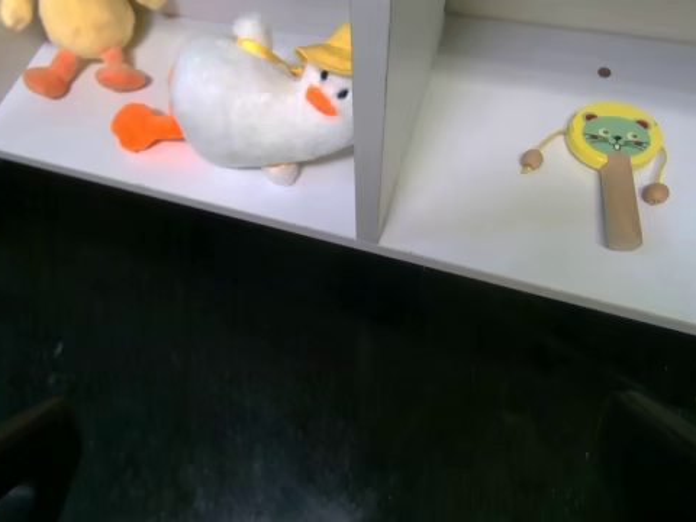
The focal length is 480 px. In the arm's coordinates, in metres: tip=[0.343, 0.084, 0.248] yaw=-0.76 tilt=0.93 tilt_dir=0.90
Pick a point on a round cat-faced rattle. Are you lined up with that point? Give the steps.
Round cat-faced rattle: pixel (615, 139)
Spot straight below the gripper: (348, 461)
Offset right in the picture ≈ 0.164 m
Offset up in the picture ≈ 0.175 m
Picture right, in the arm's axes = (cos(yaw), sin(yaw)) = (cos(-0.76), sin(-0.76)) = (0.725, -0.689)
Picture up, in the arm's axes = (-sin(yaw), cos(yaw)) = (0.689, 0.725)
Move = offset right * picture right + offset up * picture up = 0.164 * (0.725, -0.689) + 0.175 * (0.689, 0.725) = (0.239, 0.014) m
New position = tip + move = (0.343, 0.084) + (0.239, 0.014) = (0.582, 0.098) m
Distance to move = sqrt(0.239^2 + 0.014^2) = 0.239 m
Lined up (within 0.02 m)? 0.239 >= 0.02, so no
